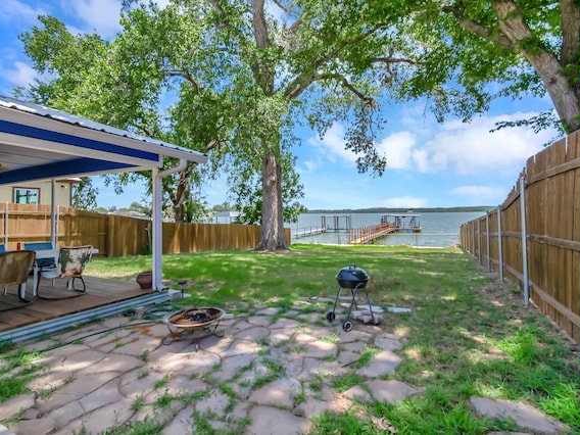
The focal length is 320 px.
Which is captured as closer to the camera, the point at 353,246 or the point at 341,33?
the point at 341,33

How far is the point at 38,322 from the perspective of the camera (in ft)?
12.3

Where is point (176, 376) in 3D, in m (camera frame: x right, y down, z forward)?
(-0.95, 1.32, 2.65)

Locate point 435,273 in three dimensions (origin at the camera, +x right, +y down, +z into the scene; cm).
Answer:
(325, 124, 704)

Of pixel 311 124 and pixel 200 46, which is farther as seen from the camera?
pixel 311 124

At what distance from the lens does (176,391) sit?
7.84 ft

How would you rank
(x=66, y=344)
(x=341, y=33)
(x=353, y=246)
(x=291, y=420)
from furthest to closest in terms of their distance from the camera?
(x=353, y=246) → (x=341, y=33) → (x=66, y=344) → (x=291, y=420)

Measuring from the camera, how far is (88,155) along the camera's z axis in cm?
432

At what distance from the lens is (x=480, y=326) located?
3.64m

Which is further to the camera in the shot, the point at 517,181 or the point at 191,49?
the point at 191,49

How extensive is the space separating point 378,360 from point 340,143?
12.1 metres

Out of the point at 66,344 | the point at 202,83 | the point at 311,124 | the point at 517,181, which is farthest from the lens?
the point at 311,124

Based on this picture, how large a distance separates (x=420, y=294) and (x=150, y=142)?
4886 millimetres

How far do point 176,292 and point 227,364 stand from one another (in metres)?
2.82

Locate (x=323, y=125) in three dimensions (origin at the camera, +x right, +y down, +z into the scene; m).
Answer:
(1.50, -4.17, 14.29)

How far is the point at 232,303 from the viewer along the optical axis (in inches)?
196

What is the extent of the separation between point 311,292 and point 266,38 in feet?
33.4

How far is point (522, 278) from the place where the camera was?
4596 mm

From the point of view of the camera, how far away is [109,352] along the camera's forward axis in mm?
3160

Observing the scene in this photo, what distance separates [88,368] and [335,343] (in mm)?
2303

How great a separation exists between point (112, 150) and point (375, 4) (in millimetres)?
6677

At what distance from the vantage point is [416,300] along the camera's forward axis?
483 cm

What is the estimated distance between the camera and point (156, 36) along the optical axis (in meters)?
9.43
